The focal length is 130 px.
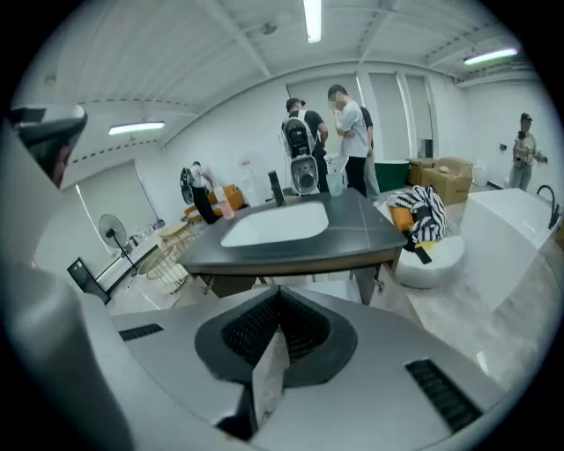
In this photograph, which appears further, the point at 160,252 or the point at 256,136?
the point at 256,136

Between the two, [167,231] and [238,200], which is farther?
[238,200]

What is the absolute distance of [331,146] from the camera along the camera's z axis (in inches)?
100.05

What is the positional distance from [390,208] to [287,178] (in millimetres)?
2375

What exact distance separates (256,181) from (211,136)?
5.596ft

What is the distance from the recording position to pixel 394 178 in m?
1.957

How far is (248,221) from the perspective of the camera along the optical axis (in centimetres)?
66.0

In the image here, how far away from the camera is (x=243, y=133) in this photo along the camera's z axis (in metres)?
2.668

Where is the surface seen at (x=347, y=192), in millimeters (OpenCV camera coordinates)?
(314, -150, 603)

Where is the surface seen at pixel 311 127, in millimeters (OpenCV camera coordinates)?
(327, -1111, 1326)

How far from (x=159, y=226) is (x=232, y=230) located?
4.077m

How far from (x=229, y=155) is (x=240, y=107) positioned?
1.160 metres

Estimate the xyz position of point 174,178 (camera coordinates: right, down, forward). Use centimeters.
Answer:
(-347.0, -144.2, 345.8)

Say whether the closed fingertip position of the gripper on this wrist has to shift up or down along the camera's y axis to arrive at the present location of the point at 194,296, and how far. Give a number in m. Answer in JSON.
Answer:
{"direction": "down", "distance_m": 0.259}

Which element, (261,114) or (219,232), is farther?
(261,114)

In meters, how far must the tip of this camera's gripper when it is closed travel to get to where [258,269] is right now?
0.303

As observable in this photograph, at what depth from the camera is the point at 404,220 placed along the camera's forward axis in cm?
88.9

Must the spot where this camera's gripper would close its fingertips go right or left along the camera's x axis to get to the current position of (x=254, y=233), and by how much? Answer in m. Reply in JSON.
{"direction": "left", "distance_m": 0.114}

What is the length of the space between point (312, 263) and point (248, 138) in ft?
10.729

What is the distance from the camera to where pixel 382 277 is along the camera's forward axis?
34.2 centimetres

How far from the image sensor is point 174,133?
273.7 centimetres

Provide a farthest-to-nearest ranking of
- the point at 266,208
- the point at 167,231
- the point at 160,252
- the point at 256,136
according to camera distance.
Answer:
the point at 256,136, the point at 167,231, the point at 160,252, the point at 266,208

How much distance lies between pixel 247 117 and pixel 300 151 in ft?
6.813

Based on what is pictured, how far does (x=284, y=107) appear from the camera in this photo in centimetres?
228.8

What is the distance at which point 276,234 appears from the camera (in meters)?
0.512

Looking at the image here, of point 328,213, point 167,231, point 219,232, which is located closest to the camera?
point 328,213

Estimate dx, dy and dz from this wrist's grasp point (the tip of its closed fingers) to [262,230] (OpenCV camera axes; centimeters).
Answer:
(-8.3, -2.3, 45.7)
